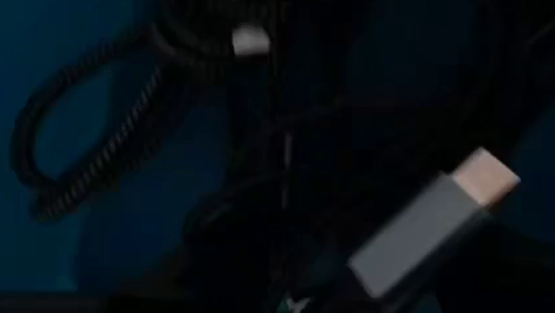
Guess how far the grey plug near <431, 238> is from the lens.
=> about 8.2 centimeters
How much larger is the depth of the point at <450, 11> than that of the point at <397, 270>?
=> about 3.3 centimeters
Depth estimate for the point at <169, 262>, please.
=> about 6.8 centimeters
